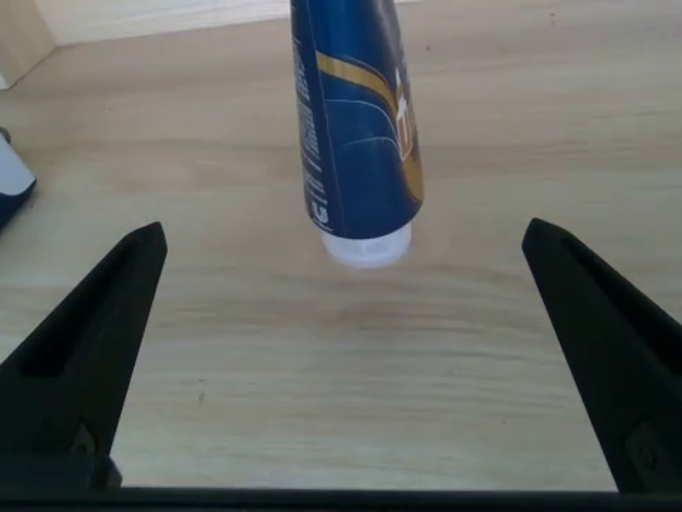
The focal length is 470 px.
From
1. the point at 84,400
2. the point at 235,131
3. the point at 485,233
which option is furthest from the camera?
the point at 235,131

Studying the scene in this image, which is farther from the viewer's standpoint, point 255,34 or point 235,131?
point 255,34

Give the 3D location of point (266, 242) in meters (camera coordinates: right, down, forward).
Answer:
(-0.040, -0.007, 0.248)

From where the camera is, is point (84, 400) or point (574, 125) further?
point (574, 125)

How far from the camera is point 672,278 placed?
209 mm

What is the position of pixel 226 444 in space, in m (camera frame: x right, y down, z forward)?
(-0.046, 0.076, 0.185)

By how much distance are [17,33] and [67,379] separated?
0.574 metres

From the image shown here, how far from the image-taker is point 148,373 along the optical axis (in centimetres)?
21.0

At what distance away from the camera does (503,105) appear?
0.317m

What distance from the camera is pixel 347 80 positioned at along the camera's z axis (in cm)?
15.8

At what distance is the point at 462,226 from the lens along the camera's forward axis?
0.814ft

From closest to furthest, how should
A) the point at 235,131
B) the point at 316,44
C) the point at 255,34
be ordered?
the point at 316,44 → the point at 235,131 → the point at 255,34

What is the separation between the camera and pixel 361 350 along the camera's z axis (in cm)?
20.1

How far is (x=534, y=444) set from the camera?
16.8 centimetres

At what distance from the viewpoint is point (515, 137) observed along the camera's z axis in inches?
11.54

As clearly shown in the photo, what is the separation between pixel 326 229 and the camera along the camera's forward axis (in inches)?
8.45

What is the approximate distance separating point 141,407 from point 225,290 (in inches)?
2.57

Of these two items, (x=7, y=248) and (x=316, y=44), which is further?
(x=7, y=248)

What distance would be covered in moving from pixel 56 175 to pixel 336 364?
27.8cm

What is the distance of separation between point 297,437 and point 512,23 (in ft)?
1.212

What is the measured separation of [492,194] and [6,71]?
19.82 inches

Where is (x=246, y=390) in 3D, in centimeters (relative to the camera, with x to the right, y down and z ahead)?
(-4.0, 5.7, 19.8)
